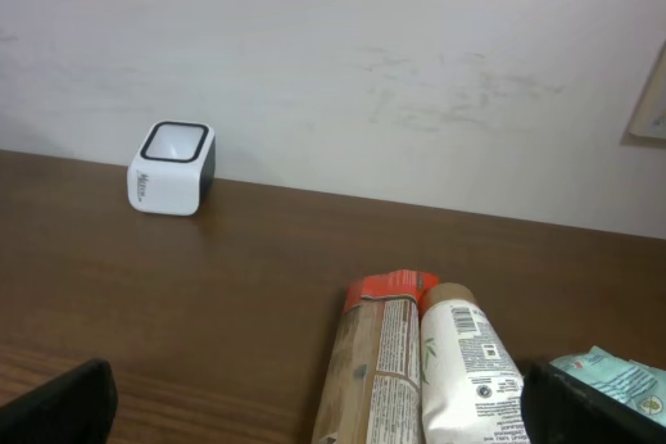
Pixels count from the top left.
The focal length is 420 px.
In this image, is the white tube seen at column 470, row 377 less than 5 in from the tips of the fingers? No.
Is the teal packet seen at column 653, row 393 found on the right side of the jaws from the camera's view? Yes.
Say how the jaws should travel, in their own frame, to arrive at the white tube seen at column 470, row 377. 3.4 in right, 4.1 in down and 4.3 in forward.
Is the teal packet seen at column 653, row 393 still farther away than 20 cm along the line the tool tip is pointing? No.
